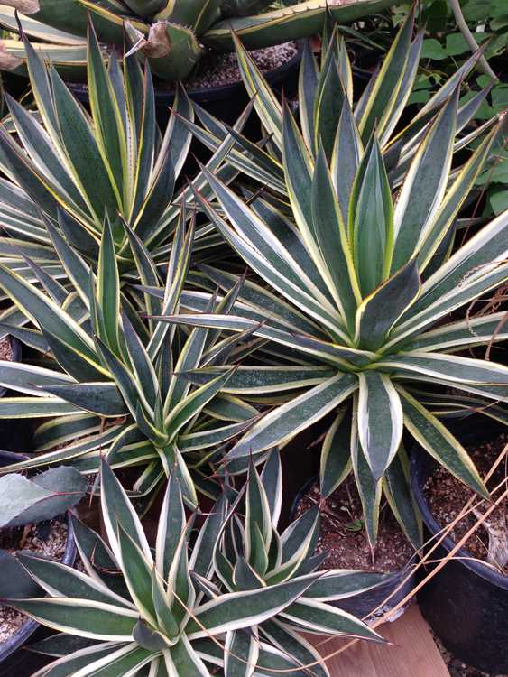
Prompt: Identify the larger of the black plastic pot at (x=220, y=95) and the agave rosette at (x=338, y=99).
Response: the agave rosette

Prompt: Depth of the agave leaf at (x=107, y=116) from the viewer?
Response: 4.4 ft

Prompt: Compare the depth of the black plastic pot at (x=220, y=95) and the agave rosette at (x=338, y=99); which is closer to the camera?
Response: the agave rosette

